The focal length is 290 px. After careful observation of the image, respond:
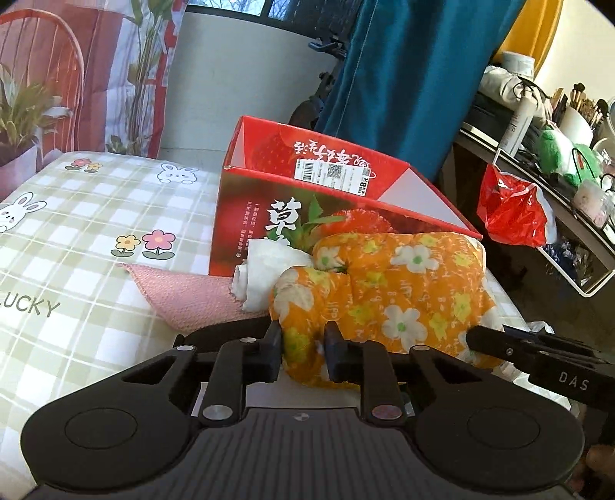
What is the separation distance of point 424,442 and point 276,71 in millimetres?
2081

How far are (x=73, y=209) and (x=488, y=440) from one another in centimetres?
44.8

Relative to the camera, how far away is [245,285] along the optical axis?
0.743 feet

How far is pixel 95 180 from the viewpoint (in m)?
0.361

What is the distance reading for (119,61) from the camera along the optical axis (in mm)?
462

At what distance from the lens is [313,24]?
156.9 centimetres

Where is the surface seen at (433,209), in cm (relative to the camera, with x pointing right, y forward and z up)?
(19.1, 38.8, 7.3)

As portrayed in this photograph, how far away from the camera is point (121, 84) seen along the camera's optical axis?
519 millimetres

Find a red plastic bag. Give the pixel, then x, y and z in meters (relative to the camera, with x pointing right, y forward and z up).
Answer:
[511,212], at (0.370, 0.407, 0.084)

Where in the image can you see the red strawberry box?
[308, 192]

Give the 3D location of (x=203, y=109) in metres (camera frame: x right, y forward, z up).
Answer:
(-0.671, 1.674, 1.018)

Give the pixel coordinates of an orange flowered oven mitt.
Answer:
(388, 292)

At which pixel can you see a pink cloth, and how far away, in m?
[192, 296], 0.248 m

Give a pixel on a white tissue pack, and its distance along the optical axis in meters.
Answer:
[265, 265], 0.224 meters

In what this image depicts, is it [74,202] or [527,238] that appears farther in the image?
[527,238]

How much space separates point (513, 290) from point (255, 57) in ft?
6.337

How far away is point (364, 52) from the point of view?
1.369 ft

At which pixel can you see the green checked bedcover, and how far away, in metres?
(77, 231), 0.272 metres

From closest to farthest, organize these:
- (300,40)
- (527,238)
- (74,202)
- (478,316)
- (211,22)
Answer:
(478,316)
(74,202)
(527,238)
(211,22)
(300,40)

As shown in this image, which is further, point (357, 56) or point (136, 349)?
point (357, 56)

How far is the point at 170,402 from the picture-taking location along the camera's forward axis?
59 millimetres

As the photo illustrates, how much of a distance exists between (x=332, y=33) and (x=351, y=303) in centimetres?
192.5

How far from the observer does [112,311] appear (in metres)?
0.220
